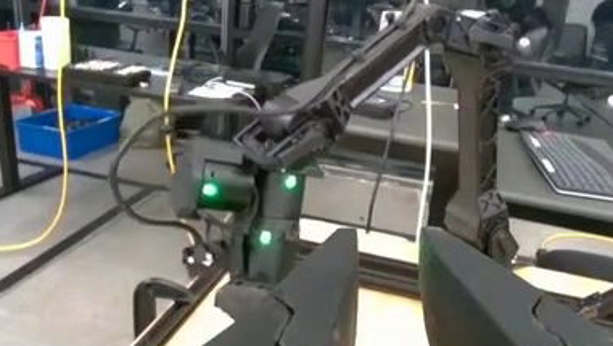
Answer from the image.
The spot at pixel (296, 115) appears at a camera distance of 50.8 cm.
The camera is separated from the spot at pixel (256, 45) by 340.1 cm.
The estimated depth of the spot at pixel (61, 195) from the camera is 282.4 cm.
